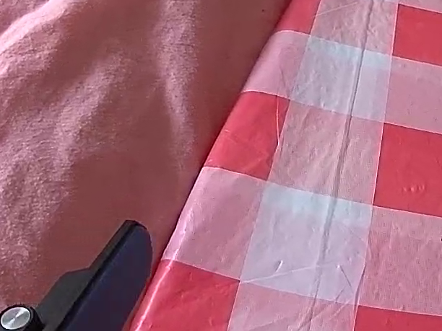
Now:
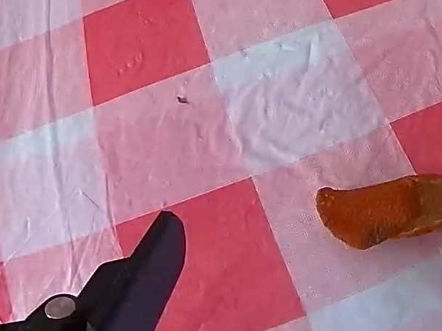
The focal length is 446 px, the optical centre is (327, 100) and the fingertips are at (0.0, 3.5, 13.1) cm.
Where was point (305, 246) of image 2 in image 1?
out of view
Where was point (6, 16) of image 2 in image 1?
[312, 75]
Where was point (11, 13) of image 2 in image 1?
[318, 74]
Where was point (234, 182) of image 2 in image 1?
out of view
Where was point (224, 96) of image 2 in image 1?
out of view
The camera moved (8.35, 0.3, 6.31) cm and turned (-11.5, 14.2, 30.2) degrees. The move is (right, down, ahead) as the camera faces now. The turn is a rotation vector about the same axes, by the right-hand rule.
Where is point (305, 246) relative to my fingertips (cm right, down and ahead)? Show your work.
Match in image 1: out of view, so can't triangulate
Depth ≈ 15.1 cm
Right of the camera ≈ -0.8 cm
Down from the camera ≈ 5.2 cm
From the fingertips = (right, down, depth) - fingertips = (-0.8, 5.2, 15.1) - (0.0, 3.5, 13.1) = (-0.8, 1.7, 2.0) cm
Between the fingers? no
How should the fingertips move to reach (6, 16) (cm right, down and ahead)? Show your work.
Match in image 1: (312, 75)
Lens distortion: too large to triangulate
Depth ≈ 19.7 cm
Right of the camera ≈ -17.9 cm
Down from the camera ≈ -4.6 cm
From the fingertips = (right, down, depth) - fingertips = (-17.9, -4.6, 19.7) - (0.0, 3.5, 13.1) = (-17.9, -8.1, 6.6) cm
Between the fingers? no
